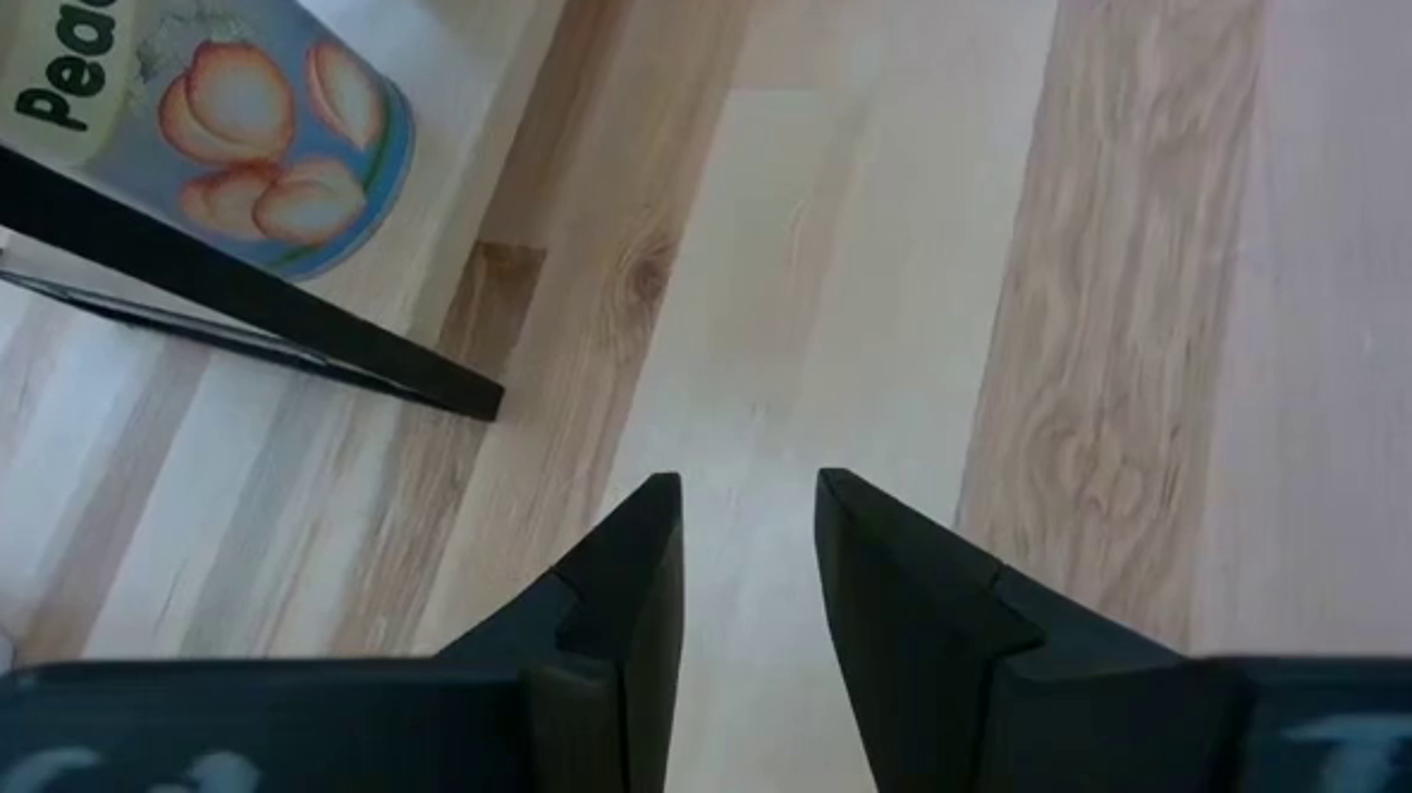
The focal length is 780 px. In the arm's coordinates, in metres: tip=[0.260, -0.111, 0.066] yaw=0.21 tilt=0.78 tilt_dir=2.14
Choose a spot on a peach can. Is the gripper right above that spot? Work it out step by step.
Peach can: at (108, 48)
Going straight down, the gripper lands at: (835, 569)
Offset right in the image ≈ -0.110 m
Offset up in the image ≈ 0.086 m
Image right, in the arm's axes = (cos(yaw), sin(yaw)) = (cos(0.21), sin(0.21)) = (0.978, 0.208)
Image up, in the arm's axes = (-sin(yaw), cos(yaw)) = (-0.208, 0.978)
Move = offset right × image right + offset up × image up = -0.110 × (0.978, 0.208) + 0.086 × (-0.208, 0.978) = (-0.125, 0.061) m
New position = tip + move = (0.260, -0.111) + (-0.125, 0.061) = (0.135, -0.050) m
Length of the move = √((-0.125)² + 0.061²) = 0.139 m
Lined up (within 0.02 m)? 0.139 ≥ 0.02, so no
